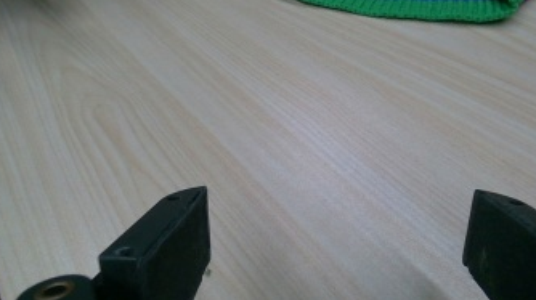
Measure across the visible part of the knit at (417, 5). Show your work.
Actual size ≈ 11.2 cm
Opposite edges: (318, 5), (519, 5)
Size in the image = 519 − 318 = 201 px
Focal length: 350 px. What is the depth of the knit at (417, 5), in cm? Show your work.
Depth = focal length × actual size / size in the image = 350 × 11.2 / 201 = 19.5 cm
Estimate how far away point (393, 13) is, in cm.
20.2
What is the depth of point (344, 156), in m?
0.153
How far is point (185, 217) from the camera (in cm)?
6.7
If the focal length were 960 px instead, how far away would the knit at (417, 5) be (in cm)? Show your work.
Depth = focal length × actual size / size in the image = 960 × 11.2 / 201 = 53.5 cm
